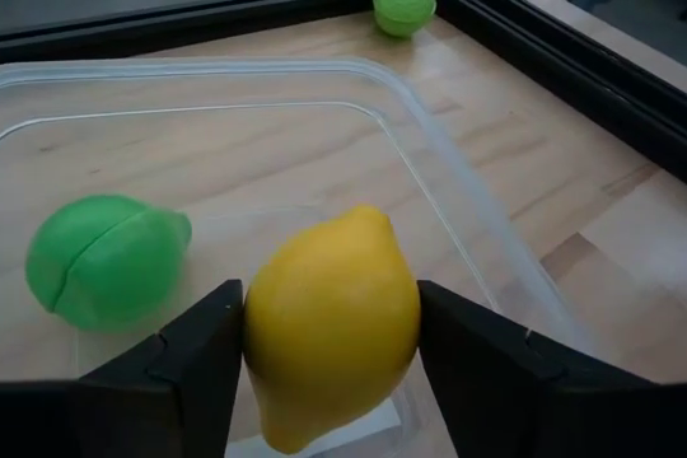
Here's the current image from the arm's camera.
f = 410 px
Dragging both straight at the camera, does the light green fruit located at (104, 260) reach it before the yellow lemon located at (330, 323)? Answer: No.
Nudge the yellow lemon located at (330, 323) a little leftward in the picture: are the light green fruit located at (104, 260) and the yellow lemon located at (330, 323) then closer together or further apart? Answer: Closer together.
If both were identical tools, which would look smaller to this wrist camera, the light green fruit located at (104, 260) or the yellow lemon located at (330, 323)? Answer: The light green fruit.
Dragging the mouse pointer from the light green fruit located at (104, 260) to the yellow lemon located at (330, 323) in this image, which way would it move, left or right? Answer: Right.
